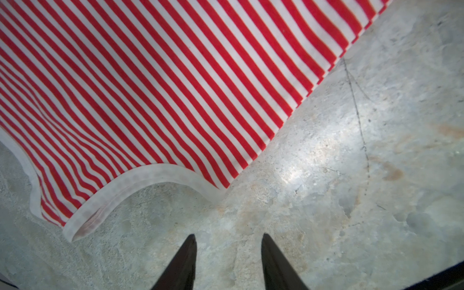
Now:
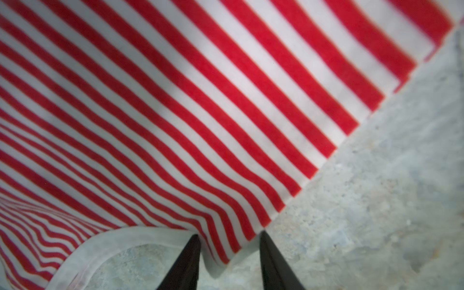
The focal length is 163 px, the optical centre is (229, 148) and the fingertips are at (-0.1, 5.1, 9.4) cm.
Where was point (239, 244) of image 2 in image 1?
[228, 181]
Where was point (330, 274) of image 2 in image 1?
[293, 219]
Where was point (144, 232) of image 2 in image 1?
[168, 168]
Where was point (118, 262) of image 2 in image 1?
[134, 203]
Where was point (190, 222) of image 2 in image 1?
[195, 163]
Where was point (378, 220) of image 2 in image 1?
[321, 170]
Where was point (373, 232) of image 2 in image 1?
[319, 180]
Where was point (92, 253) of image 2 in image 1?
[121, 186]
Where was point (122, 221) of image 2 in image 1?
[153, 158]
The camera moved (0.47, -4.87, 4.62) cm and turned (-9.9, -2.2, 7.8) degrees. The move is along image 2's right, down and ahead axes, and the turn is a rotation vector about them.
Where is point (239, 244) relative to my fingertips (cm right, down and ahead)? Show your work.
In image 1: (228, 181)
Lens distortion: small
Without the rotation = (228, 181) rotated by (9.9, 2.2, -7.8) degrees = (237, 152)
Disparity in y = 152 - 244 = -92 px
Pixels from centre = 152 - 148 = 4 px
Depth = (focal length * move down - pixels from centre * move ahead) / disparity = (163 * (-4.87) - 4 * 4.62) / (-92) = (-793.81 - 18.48) / (-92) = -812.29 / (-92) = 8.8 cm
Right of the camera ≈ 0.6 cm
Down from the camera ≈ 4.9 cm
Offset = (right, down, depth) - fingertips = (0.6, 4.9, 8.8) - (-0.1, 5.1, 9.4) = (0.7, -0.2, -0.6) cm
Between the fingers? yes
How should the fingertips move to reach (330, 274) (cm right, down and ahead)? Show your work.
In image 1: (293, 219)
Lens distortion: small
Without the rotation = (293, 219) rotated by (9.9, 2.2, -7.8) degrees = (304, 179)
Disparity in y = 179 - 274 = -95 px
Pixels from centre = 179 - 148 = 31 px
Depth = (focal length * move down - pixels from centre * move ahead) / disparity = (163 * (-4.87) - 31 * 4.62) / (-95) = (-793.81 - 143.22) / (-95) = -937.03 / (-95) = 9.9 cm
Right of the camera ≈ 6.2 cm
Down from the camera ≈ 7.2 cm
Offset = (right, down, depth) - fingertips = (6.2, 7.2, 9.9) - (-0.1, 5.1, 9.4) = (6.3, 2.1, 0.5) cm
Between the fingers? no
